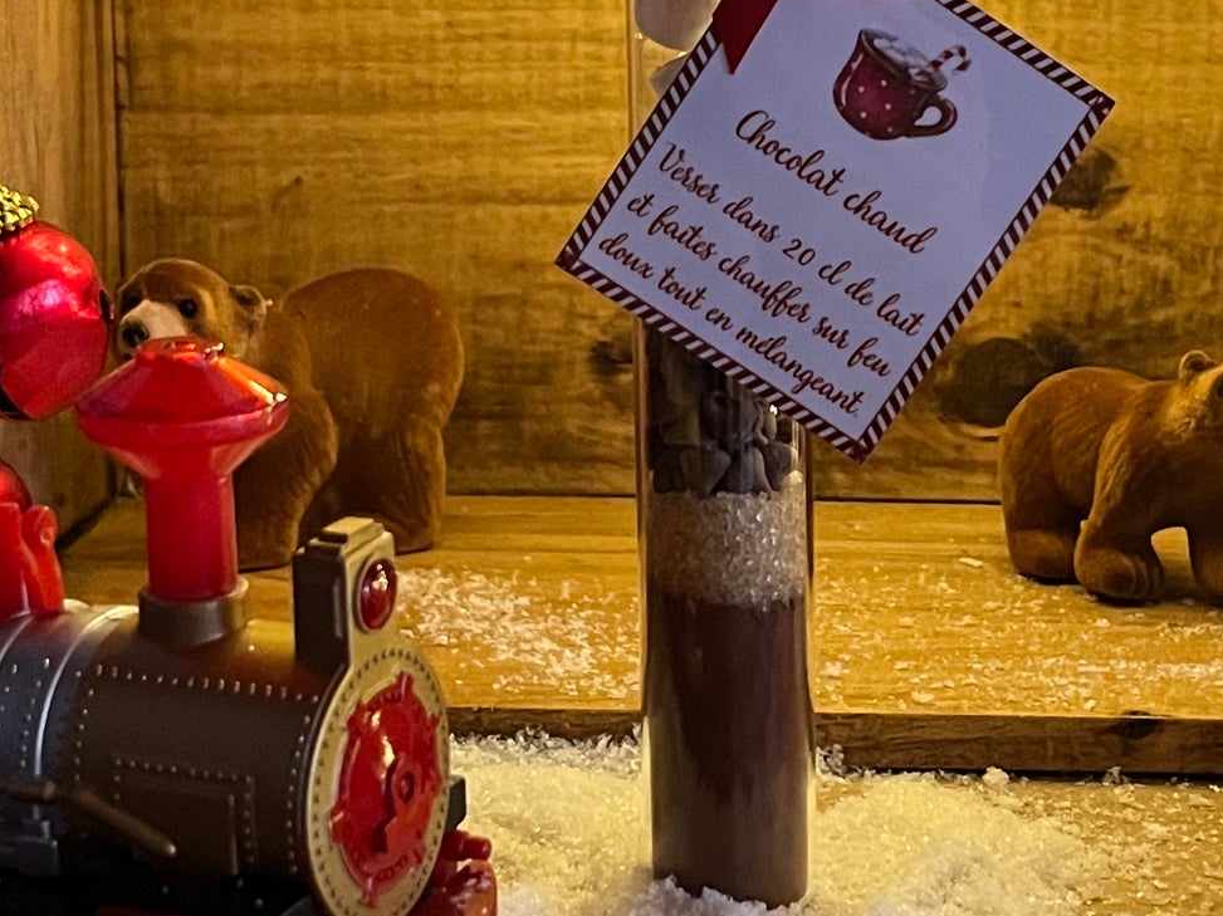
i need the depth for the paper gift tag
59.4 centimeters

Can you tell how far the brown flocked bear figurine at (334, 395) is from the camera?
78.1 centimeters

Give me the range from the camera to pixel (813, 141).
59.3 centimeters

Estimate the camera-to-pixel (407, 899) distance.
55.2 centimeters

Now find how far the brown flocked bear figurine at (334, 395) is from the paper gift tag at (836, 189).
21.1 centimeters

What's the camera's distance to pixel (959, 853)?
64.6 centimeters

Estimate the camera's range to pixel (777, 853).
62.7 centimeters

